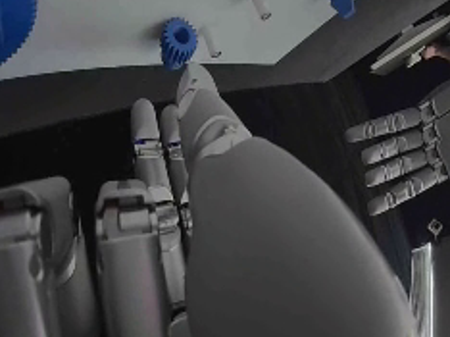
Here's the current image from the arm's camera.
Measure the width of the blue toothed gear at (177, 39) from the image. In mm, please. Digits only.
23
